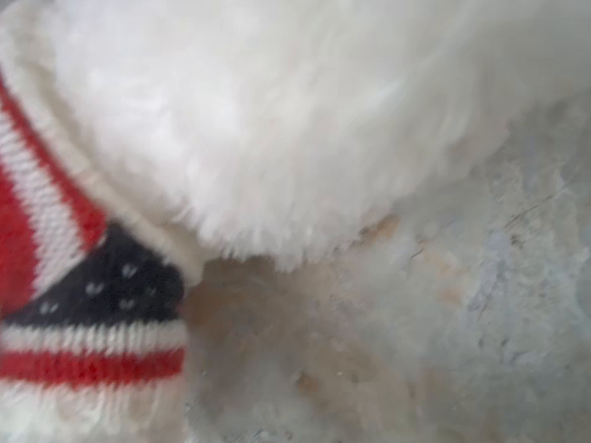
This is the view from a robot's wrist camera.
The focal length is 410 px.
Prompt: What's the distance from my viewpoint to the spot at pixel <69, 45>, in cm?
Response: 9.4 centimetres

Prompt: What's the distance from my viewpoint to the spot at pixel <152, 211>, in cm?
Response: 9.9 centimetres

Prompt: What's the distance from my viewpoint to the spot at pixel <572, 122>, in cm?
Response: 17.0 centimetres

Prompt: What's the distance from my viewpoint to the spot at pixel <297, 236>, in cm?
Response: 9.8 centimetres

Prompt: What's the distance from my viewpoint to the spot at pixel <301, 54>, in cm?
Response: 8.1 centimetres

Prompt: What's the distance from my viewpoint to the spot at pixel <308, 388>, in cm?
Response: 15.2 centimetres

